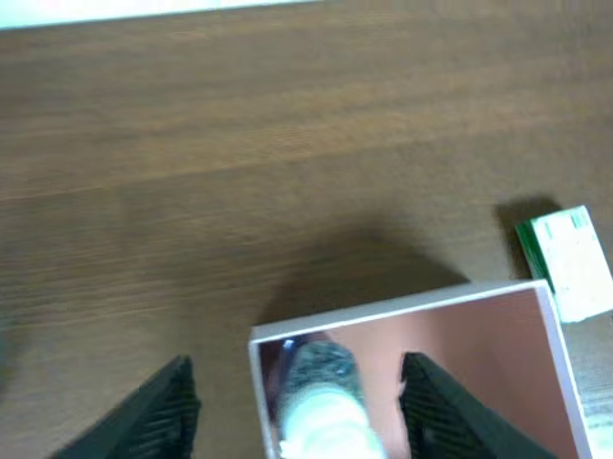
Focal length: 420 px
depth of the box at (482, 338)
(Unit: cm) Tell me briefly. Maybe 34.7 cm.
How far is the spot at pixel (208, 439) from me, looking through this camera in cm? Answer in a sentence. It's about 31.4 cm away.
Can you tell me which is farther away, the spot at pixel (416, 26) or the spot at pixel (507, 324)? Answer in a sentence. The spot at pixel (416, 26) is further away.
Let me know the depth of the spot at pixel (37, 408). (Unit: cm) Answer in a sentence. It's roughly 30.5 cm from the lens.
Estimate the camera's range to the spot at pixel (363, 274). (Unit: cm) Tell me briefly. Somewhere near 34.6 cm.
